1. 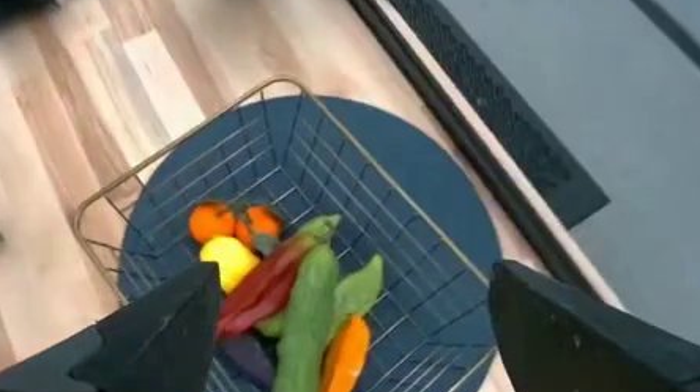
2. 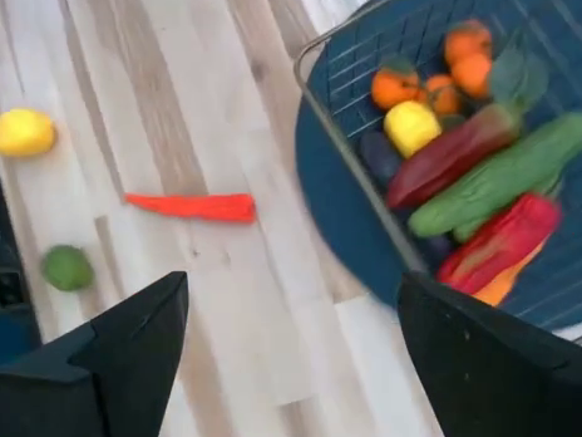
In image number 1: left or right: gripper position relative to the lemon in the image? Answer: right
